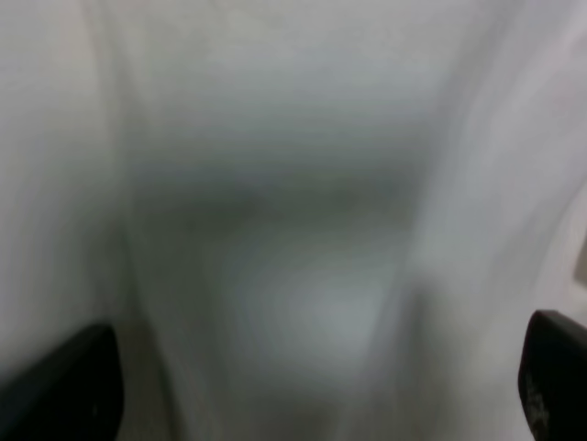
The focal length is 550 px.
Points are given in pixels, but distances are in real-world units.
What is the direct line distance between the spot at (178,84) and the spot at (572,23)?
about 11.2 cm
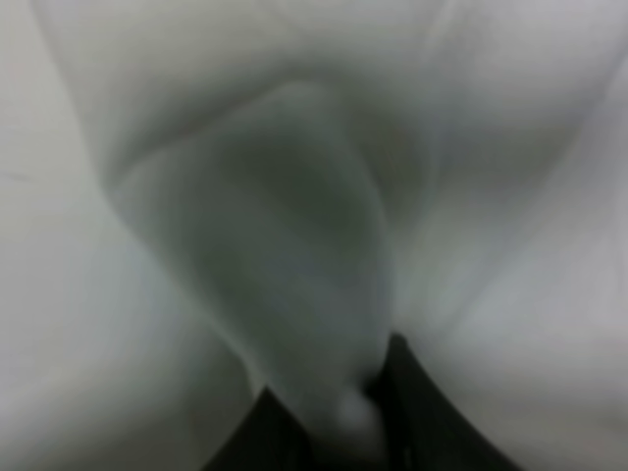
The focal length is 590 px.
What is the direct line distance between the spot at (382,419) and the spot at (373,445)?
about 0.5 cm
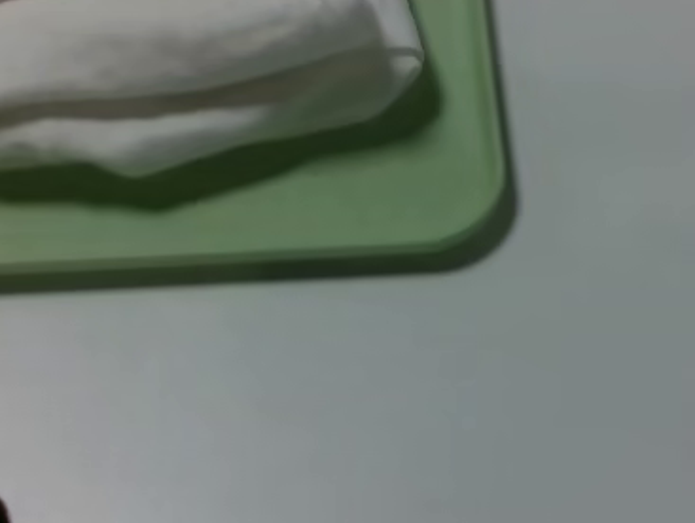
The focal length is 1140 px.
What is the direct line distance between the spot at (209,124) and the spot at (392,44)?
about 6.9 cm
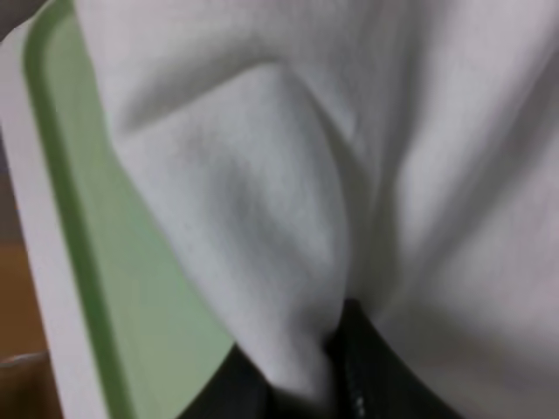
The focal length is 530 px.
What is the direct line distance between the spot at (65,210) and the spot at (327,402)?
about 22.0 cm
